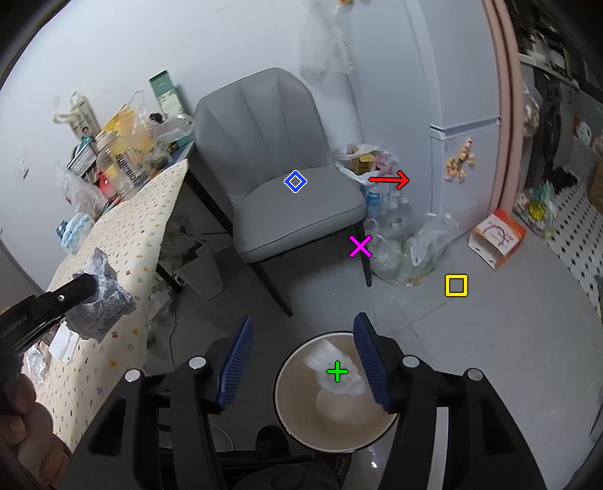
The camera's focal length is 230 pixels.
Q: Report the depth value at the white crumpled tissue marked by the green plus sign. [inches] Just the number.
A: 15.3
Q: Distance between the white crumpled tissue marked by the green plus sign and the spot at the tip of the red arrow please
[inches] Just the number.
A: 33.3
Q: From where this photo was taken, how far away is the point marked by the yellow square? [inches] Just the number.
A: 32.1
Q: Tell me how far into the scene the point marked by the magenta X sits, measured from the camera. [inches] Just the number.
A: 31.3
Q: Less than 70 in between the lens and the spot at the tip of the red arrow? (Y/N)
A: Y
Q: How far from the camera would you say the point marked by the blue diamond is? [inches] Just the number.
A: 33.2
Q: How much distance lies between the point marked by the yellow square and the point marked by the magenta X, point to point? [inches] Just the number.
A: 18.7
